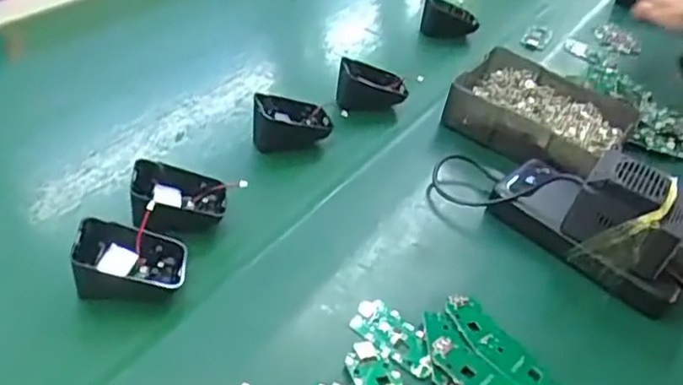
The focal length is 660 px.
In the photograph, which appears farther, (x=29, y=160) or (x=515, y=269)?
(x=29, y=160)

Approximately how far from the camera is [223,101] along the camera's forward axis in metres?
0.628

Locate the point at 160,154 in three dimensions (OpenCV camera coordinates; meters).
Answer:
(-0.152, -0.032, 0.557)

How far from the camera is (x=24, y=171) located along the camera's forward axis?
2.571 feet

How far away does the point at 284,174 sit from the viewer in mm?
570

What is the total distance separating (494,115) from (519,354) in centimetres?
24.1

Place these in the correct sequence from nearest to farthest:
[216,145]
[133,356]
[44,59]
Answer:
[133,356] → [216,145] → [44,59]

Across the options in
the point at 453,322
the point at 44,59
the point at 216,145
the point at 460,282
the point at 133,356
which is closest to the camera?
the point at 133,356

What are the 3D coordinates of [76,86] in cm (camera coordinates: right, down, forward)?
(-31.2, -12.5, 77.9)

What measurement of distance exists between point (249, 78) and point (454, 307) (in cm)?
32.7

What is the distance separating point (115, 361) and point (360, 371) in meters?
0.147

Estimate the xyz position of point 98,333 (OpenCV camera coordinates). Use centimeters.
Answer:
(-15.0, 8.7, 41.0)

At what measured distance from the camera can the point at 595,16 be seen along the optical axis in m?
1.040

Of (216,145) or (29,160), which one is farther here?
(29,160)

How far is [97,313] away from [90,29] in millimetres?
464

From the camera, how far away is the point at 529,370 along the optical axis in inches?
16.73

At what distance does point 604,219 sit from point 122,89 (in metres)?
0.610

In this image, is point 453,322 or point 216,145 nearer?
point 453,322

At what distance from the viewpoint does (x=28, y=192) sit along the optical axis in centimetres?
80.0

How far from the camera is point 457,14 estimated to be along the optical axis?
79.5 cm

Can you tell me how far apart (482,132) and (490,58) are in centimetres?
9.8

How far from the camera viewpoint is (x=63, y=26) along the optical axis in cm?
73.5

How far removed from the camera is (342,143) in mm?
602
